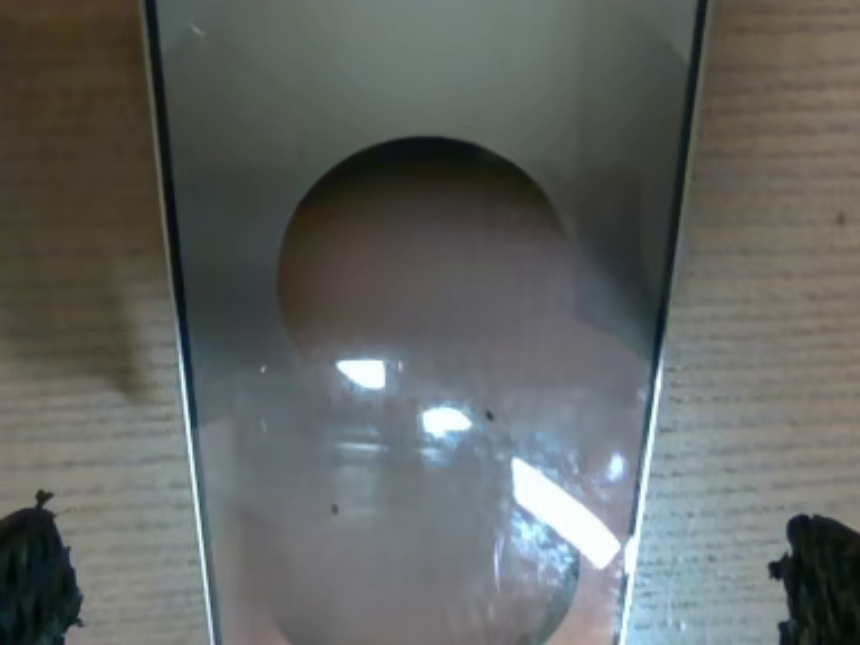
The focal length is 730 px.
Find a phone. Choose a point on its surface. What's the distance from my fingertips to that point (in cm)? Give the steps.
Where the fingertips would meet: pixel (434, 556), depth: about 9.5 cm
Phone: pixel (426, 72), depth: about 10.1 cm
Forward = object depth - fingertip depth = 10.1 - 9.5 = 0.6 cm
Right of the fingertips: about -0.1 cm
Down from the fingertips: about -6.5 cm
Distance = sqrt(forward^2 + right^2 + down^2) = sqrt(0.6^2 + (-0.1)^2 + (-6.5)^2) = 6.5 cm
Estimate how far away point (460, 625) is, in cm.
13.5
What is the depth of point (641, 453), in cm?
12.5
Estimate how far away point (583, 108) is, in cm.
10.4
